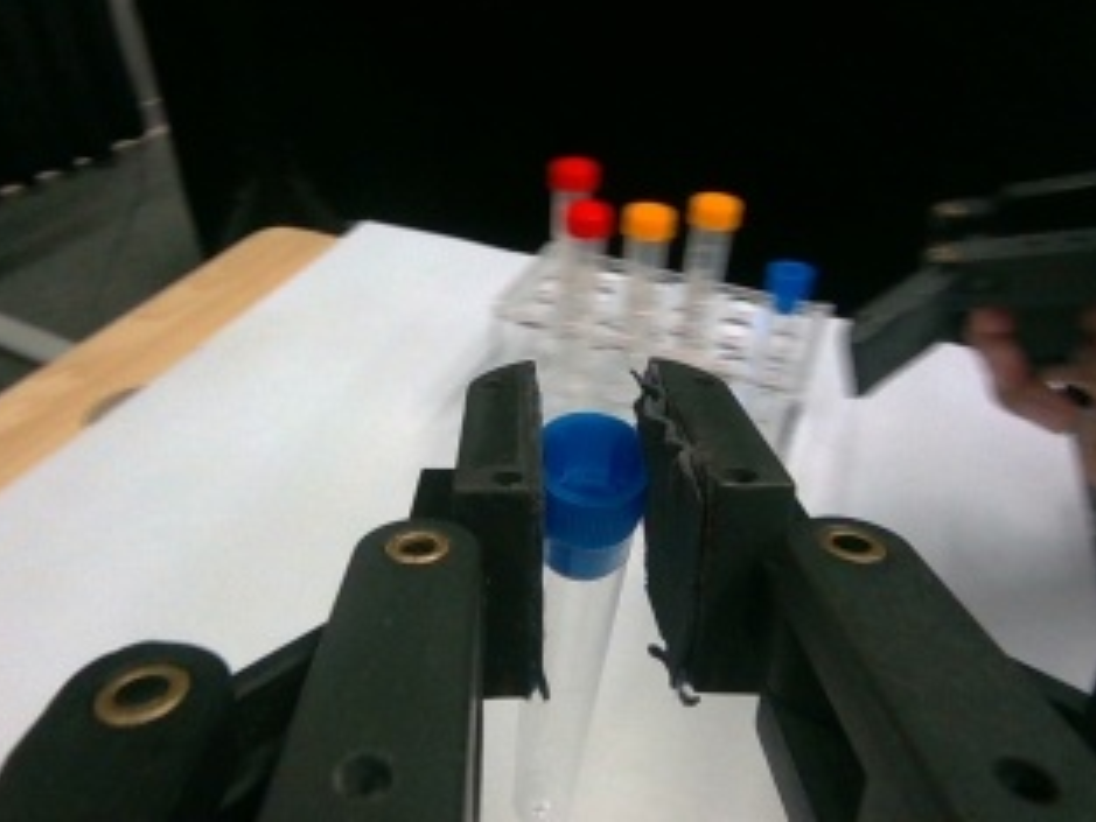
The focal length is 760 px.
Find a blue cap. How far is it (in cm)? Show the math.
Pixel: (593, 445)
Edge pixels: (595, 414), (595, 575)
Span in the image = 575 - 414 = 161 px
Actual span ≈ 2.1 cm
Distance from the camera = focal length · actual span / span in the image = 760 · 2.1 / 161 = 9.9 cm
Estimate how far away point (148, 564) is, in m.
0.341
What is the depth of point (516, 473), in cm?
7.8
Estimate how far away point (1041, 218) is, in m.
0.235
